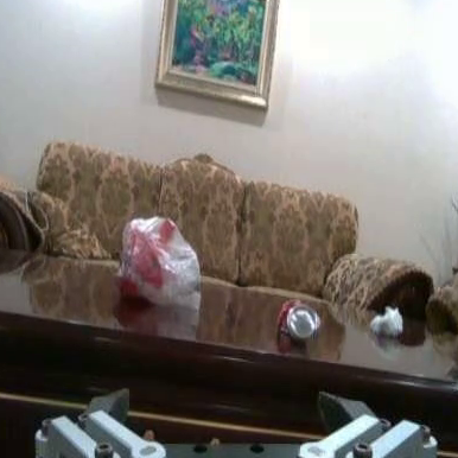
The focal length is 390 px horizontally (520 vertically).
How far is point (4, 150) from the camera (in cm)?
263.7
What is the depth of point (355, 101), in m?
2.789
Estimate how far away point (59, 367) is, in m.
0.620
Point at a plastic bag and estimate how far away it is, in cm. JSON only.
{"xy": [160, 271], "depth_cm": 81.6}
